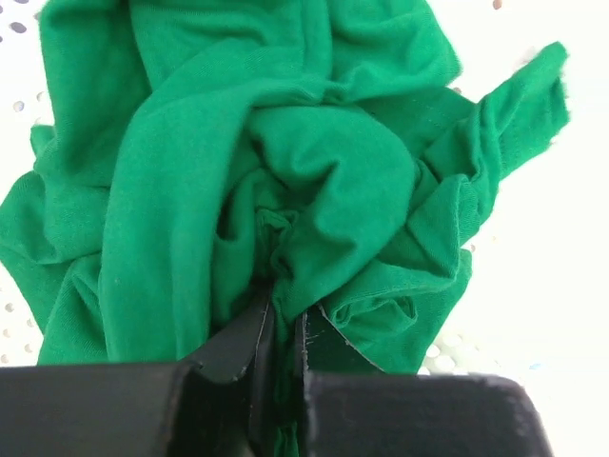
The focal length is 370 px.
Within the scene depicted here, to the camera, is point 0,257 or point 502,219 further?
point 502,219

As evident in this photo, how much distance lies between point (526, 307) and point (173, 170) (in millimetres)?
182

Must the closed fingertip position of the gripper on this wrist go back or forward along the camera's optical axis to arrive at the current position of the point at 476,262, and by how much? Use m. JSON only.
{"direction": "forward", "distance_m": 0.040}

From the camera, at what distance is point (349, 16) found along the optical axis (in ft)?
0.46

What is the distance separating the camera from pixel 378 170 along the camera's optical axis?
124mm

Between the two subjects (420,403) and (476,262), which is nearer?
(420,403)

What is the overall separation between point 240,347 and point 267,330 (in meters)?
0.01

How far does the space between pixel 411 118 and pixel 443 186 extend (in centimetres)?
3.5

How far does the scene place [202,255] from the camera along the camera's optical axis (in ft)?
0.34

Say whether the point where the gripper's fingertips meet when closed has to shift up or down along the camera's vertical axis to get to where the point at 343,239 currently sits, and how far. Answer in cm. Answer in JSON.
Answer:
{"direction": "up", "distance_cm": 2.2}

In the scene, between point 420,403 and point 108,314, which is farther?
point 108,314

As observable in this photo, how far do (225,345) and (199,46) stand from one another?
10.6 centimetres

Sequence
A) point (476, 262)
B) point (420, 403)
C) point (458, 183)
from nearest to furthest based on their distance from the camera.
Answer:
point (420, 403), point (458, 183), point (476, 262)

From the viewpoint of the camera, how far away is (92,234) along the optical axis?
131mm

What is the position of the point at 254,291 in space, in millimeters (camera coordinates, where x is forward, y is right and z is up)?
(124, -19, -20)

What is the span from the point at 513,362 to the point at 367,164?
0.466 feet

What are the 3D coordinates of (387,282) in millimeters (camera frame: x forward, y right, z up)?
(122, 25, -17)

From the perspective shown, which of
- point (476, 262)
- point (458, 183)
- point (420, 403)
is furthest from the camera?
point (476, 262)

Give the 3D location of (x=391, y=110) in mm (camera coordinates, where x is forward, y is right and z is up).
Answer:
(148, 32, 48)

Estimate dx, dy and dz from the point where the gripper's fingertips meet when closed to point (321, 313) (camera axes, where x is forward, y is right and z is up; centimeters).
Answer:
(-3.9, 1.1, 0.0)

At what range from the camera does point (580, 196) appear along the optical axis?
19.1cm

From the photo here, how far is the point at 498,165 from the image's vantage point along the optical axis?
0.466ft

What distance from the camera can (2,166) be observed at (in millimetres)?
169

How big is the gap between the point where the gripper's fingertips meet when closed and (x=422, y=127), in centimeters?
8.5

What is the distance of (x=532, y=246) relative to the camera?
0.19 metres

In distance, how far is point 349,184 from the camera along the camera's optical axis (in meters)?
0.12

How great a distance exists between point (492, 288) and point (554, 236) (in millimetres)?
42
